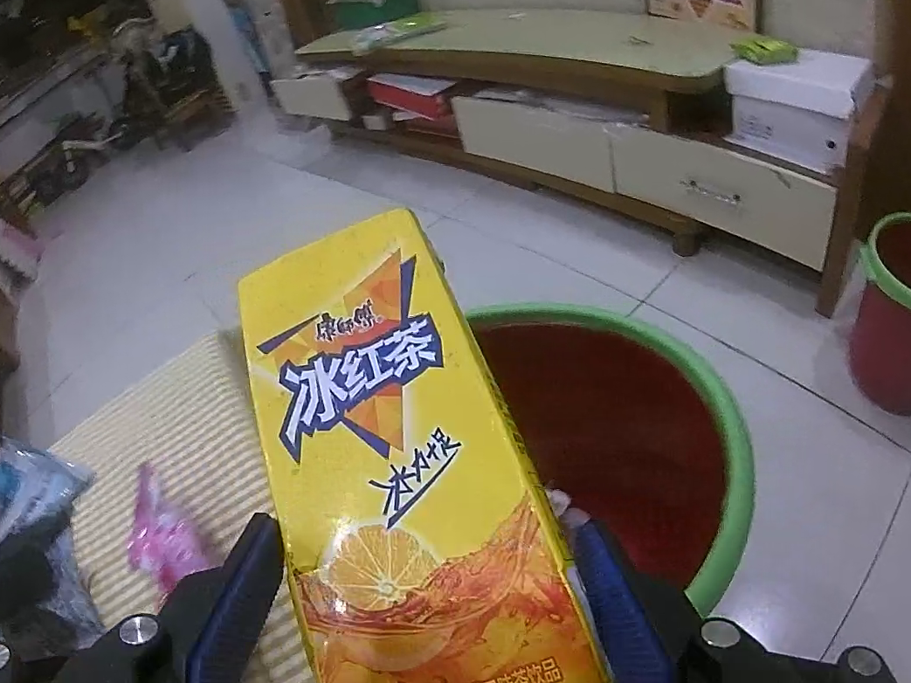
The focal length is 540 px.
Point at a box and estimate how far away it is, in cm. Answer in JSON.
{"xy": [444, 625], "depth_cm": 10.1}
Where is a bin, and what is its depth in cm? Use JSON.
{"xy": [624, 416], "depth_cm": 36.8}
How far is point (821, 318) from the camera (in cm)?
81.5
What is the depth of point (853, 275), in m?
0.845
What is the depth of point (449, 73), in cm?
119.8
